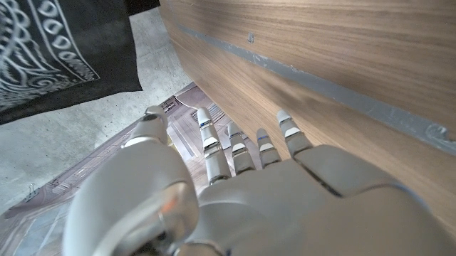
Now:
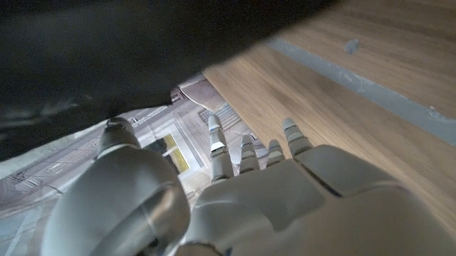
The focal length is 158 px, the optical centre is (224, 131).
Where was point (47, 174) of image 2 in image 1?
[74, 178]
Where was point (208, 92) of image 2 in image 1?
[198, 96]
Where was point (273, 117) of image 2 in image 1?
[238, 103]
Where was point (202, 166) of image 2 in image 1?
[193, 155]
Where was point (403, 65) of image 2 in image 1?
[272, 42]
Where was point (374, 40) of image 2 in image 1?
[257, 30]
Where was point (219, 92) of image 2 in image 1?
[206, 94]
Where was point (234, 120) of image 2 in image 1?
[220, 115]
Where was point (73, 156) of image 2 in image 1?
[93, 162]
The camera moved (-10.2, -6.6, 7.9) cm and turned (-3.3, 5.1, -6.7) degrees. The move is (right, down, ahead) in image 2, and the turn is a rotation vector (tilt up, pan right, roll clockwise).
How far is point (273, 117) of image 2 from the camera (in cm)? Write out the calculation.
Match in image 1: (238, 103)
Lens distortion: small
Corrected for the turn = (238, 103) rotated by (3.3, -5.1, 6.7) degrees = (228, 95)
Parallax in x = 228 − 273 = -45 px
Pixels from centre = 228 − 224 = 4 px
Depth = (focal length × move right − pixels from centre × move ahead) / parallax = (158 × (-10.2) − 4 × 7.9) / (-45) = (-1611.6 − 31.6) / (-45) = -1643.2 / (-45) = 36.5 cm
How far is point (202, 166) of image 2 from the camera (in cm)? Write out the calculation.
Match in image 1: (193, 155)
Lens distortion: small
Corrected for the turn = (193, 155) rotated by (3.3, -5.1, 6.7) degrees = (176, 142)
Parallax in x = 176 − 202 = -26 px
Pixels from centre = 176 − 224 = -48 px
Depth = (focal length × move right − pixels from centre × move ahead) / parallax = (158 × (-10.2) − (-48) × 7.9) / (-26) = (-1611.6 − (-379.2)) / (-26) = -1232.4 / (-26) = 47.4 cm
